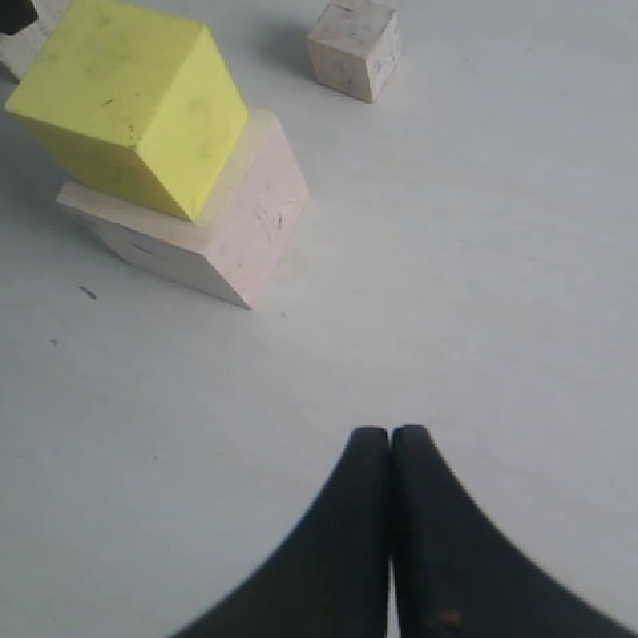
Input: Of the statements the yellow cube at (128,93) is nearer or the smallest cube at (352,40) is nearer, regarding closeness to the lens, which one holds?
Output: the yellow cube is nearer
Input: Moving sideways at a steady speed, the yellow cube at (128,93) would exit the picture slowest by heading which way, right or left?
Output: right
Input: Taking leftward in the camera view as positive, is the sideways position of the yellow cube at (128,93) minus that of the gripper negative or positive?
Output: positive
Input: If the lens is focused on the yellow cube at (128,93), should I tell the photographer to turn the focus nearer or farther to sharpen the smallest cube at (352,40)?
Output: farther
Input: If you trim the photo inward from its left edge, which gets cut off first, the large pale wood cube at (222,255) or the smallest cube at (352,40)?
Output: the large pale wood cube
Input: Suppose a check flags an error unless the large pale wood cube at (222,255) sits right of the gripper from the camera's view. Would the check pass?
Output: no
